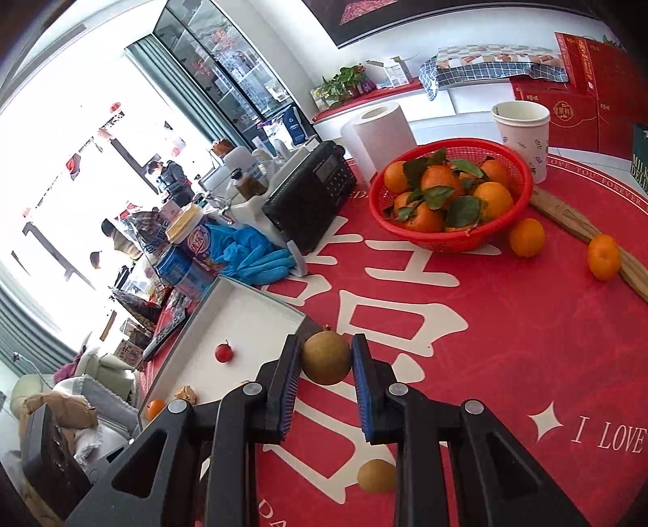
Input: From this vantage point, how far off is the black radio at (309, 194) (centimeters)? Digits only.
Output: 30.4
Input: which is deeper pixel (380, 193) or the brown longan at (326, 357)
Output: pixel (380, 193)
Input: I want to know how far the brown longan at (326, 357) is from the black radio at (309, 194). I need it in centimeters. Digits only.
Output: 24.1
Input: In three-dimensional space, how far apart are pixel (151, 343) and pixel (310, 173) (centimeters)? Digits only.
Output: 43.8
